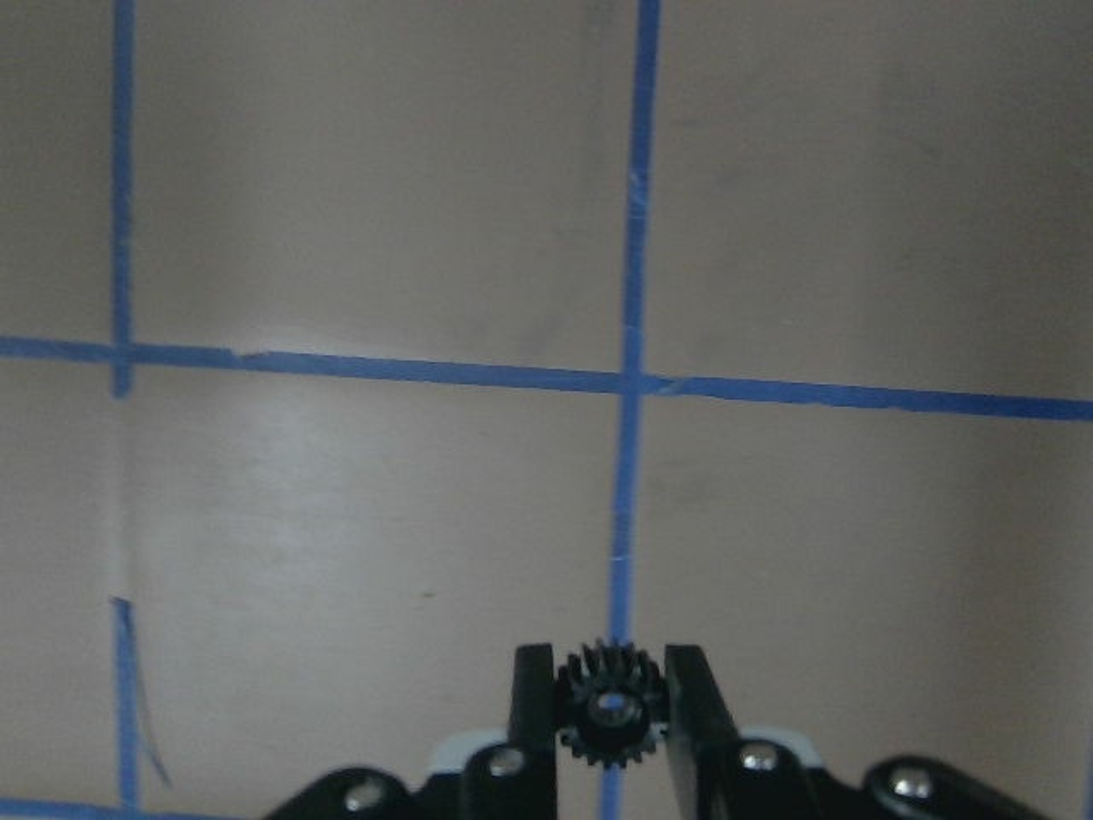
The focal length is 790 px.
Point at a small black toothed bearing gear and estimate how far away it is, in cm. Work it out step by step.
Position in the image: (608, 684)
Endpoints: (611, 644), (611, 764)
Apparent size = 764 - 644 = 120 px
True size ≈ 2.1 cm
Distance from the camera = focal length * true size / apparent size = 790 * 2.1 / 120 = 13.8 cm
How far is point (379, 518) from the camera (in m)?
0.39
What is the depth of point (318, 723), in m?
0.40
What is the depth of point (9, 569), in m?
0.40
